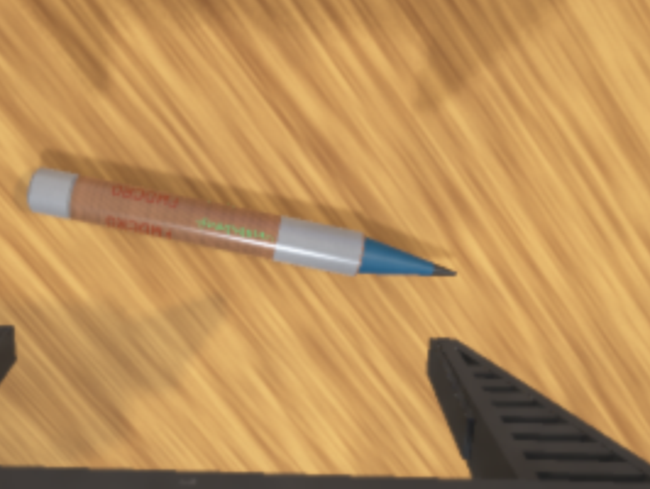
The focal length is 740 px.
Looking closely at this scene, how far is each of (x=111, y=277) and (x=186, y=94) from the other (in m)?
0.06

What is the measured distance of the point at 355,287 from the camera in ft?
0.69

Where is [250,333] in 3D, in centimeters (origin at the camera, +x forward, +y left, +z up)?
(21.3, 2.2, -2.6)

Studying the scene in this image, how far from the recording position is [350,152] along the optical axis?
0.20 metres

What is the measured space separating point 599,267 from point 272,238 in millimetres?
91

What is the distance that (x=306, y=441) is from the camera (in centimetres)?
22.4

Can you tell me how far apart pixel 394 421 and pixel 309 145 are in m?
0.09

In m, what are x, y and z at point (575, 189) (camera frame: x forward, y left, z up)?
(0.204, -0.067, 0.015)

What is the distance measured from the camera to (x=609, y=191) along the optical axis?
20.5cm

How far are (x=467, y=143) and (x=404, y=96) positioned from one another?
0.02m

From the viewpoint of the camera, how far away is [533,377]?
22.0cm

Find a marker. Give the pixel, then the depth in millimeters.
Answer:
[218, 226], 191 millimeters

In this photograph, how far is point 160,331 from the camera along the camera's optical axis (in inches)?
8.35

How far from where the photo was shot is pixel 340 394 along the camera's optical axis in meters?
0.22

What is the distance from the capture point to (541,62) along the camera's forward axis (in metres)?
0.19
